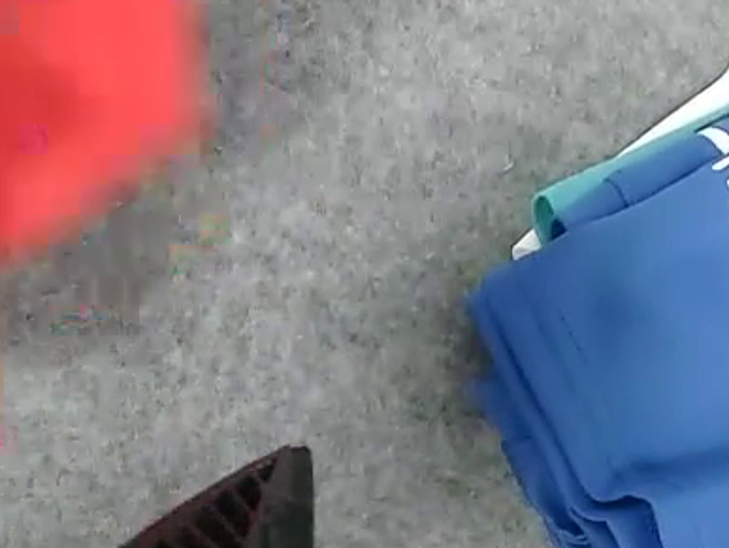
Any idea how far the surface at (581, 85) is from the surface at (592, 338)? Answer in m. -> The real-world distance between the surface at (581, 85) and the surface at (592, 338) is approximately 0.106 m.
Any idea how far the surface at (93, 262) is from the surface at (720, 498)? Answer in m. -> The real-world distance between the surface at (93, 262) and the surface at (720, 498) is approximately 0.191 m.
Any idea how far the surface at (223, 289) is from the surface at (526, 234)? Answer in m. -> The real-world distance between the surface at (223, 289) and the surface at (526, 234) is approximately 0.101 m.
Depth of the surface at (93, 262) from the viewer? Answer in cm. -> Looking through the camera, the surface at (93, 262) is about 25.5 cm away.
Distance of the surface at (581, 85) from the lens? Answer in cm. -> The z-distance from the camera to the surface at (581, 85) is 29.8 cm.
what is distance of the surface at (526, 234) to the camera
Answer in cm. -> Relative to the camera, the surface at (526, 234) sits at a depth of 28.2 cm.
